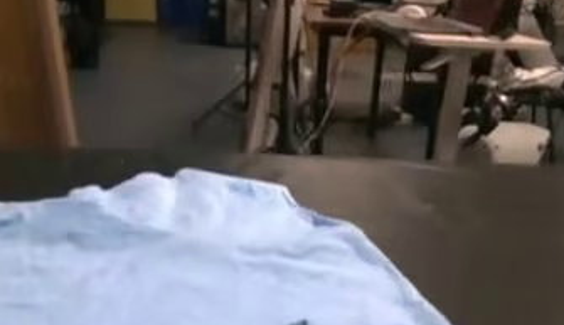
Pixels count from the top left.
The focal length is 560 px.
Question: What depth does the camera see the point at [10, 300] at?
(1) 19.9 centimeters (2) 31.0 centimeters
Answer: 2

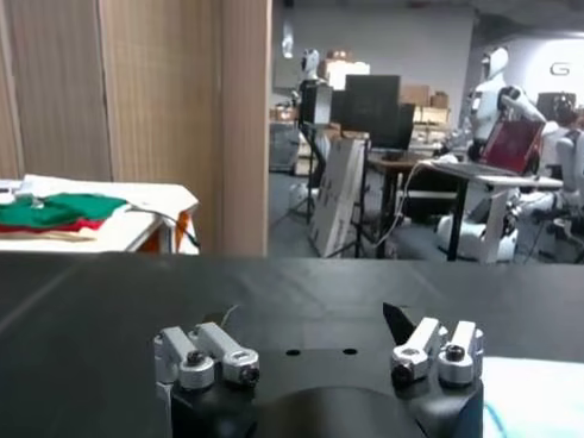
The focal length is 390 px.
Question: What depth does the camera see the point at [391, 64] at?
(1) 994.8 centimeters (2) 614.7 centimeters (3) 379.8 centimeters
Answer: 2

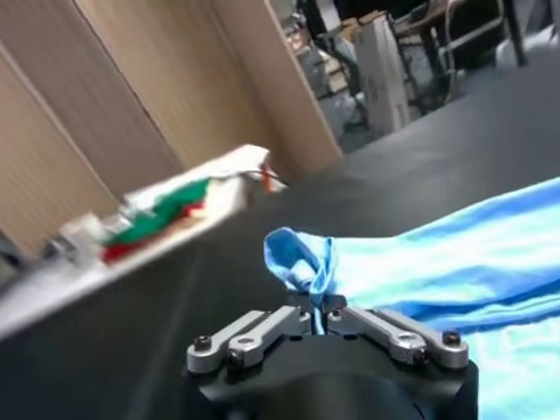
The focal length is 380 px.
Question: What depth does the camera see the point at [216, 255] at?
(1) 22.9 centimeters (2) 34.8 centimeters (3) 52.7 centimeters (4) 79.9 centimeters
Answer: 3

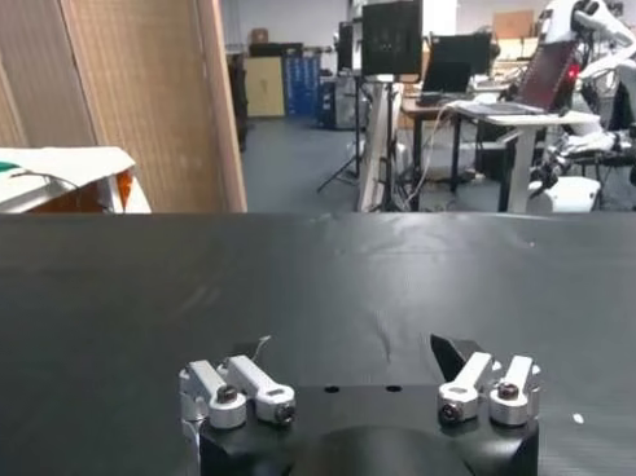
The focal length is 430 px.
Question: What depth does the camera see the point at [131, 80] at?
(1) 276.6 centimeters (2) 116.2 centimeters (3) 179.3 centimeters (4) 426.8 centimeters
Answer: 3

